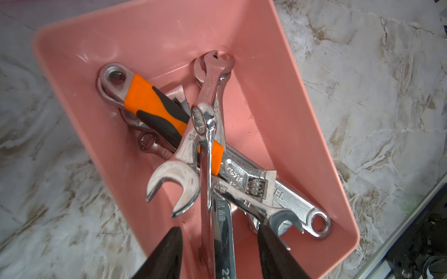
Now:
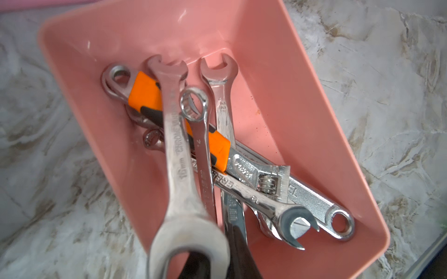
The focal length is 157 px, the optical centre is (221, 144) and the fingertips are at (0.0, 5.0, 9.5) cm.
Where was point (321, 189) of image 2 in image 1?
[303, 191]
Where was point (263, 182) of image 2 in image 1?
[251, 185]
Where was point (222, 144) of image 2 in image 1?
[216, 150]
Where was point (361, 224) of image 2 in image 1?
[336, 224]
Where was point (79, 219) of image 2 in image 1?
[74, 222]
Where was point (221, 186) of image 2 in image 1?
[215, 190]
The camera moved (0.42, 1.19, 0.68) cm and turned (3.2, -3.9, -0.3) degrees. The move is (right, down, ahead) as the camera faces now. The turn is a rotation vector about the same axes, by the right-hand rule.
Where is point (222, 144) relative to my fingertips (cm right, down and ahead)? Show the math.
Same point in image 1: (216, 150)
Lens distortion: small
Corrected for the turn = (216, 150) rotated by (-3.2, 3.9, 0.3) degrees = (227, 159)
Shift in y = 159 - 144 = 15 px
Pixels from centre = 159 - 144 = 15 px
Depth = (focal length * move down - pixels from centre * move ahead) / shift = (157 * 1.19 - 15 * 0.68) / 15 = (186.83 - 10.2) / 15 = 176.63 / 15 = 11.8 cm
Right of the camera = (x - centre x) * depth / focal length = (222 - 221) * 11.8 / 157 = 0.1 cm
Down from the camera = (y - centre y) * depth / focal length = (144 - 144) * 11.8 / 157 = 0.0 cm
Offset = (right, down, depth) - fingertips = (0.1, 0.0, 11.8) - (0.0, 5.0, 9.5) = (0.1, -5.0, 2.3) cm
Between the fingers? no
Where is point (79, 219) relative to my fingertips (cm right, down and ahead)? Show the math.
Same point in image 1: (74, 222)
Lens distortion: small
Corrected for the turn = (74, 222) rotated by (-3.2, 3.9, 0.3) degrees = (89, 227)
Shift in x = 89 - 79 = 10 px
Pixels from centre = 89 - 221 = -132 px
Depth = (focal length * move right - pixels from centre * move ahead) / shift = (157 * 0.42 - (-132) * 0.68) / 10 = (65.94 - (-89.76)) / 10 = 155.7 / 10 = 15.6 cm
Right of the camera ~ -14.2 cm
Down from the camera ~ 6.9 cm
Offset = (right, down, depth) - fingertips = (-14.2, 6.9, 15.6) - (0.0, 5.0, 9.5) = (-14.2, 1.9, 6.1) cm
Between the fingers? no
